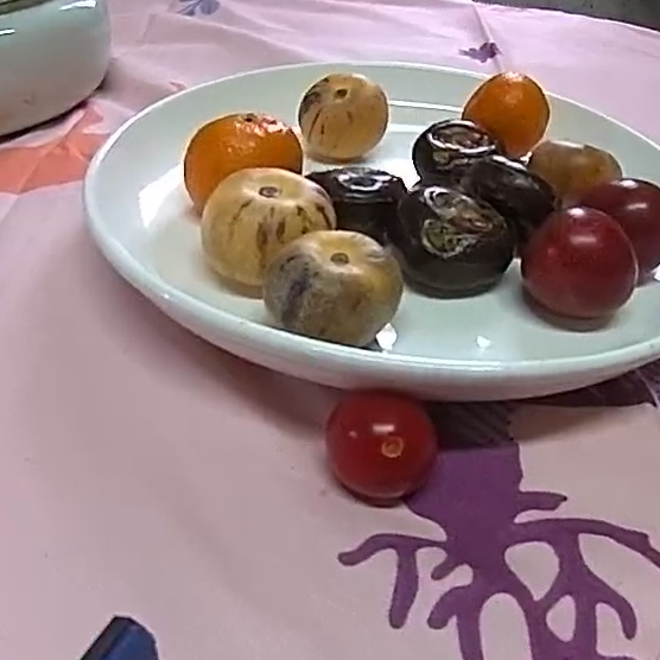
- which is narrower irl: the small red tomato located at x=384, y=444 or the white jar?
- The small red tomato.
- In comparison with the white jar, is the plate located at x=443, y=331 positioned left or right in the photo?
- Right.
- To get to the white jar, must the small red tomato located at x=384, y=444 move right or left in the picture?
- Left.
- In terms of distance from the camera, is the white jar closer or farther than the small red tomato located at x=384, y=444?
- Farther.
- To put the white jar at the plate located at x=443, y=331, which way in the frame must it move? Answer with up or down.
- Down.
